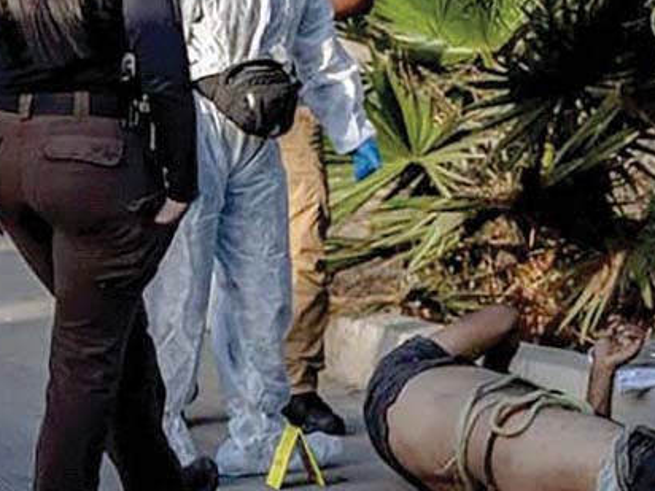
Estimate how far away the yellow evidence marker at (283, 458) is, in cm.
737.5
